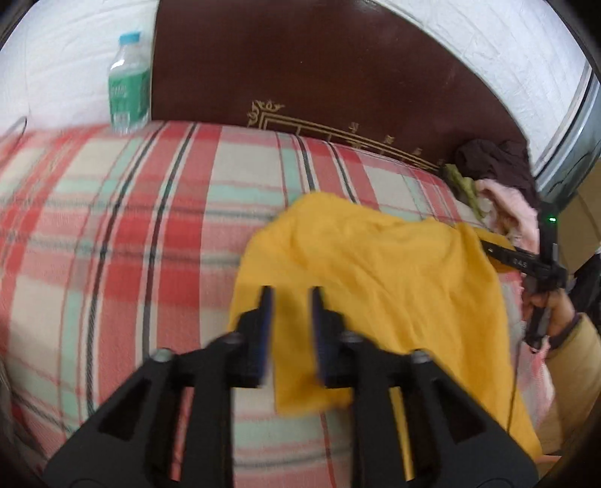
Query: What's the camera's distance to the surface at [155, 347]? (Unit: centimetres) Number only.
Result: 12.4
Query: Is distance camera to the surface at [212, 88] smaller than 10 centimeters? Reply YES or NO.
Result: NO
Query: depth from camera for the surface at [411, 219]
(Unit: centimetres) Number only.
Result: 28.3
Query: How far is the surface at [223, 150] from me, looking through this camera? (Unit: centimetres) Number only.
Result: 25.5
Query: Estimate the distance between the camera and the surface at [262, 198]. (Unit: centimetres) Number only.
Result: 22.6
Query: Roughly how far is the surface at [386, 191] from the surface at [339, 415] in the actual scene? (Unit: centimetres) Number only.
Result: 27.3
Query: The surface at [339, 415] is it farther from camera than the surface at [386, 191]? Reply YES or NO.
Result: NO
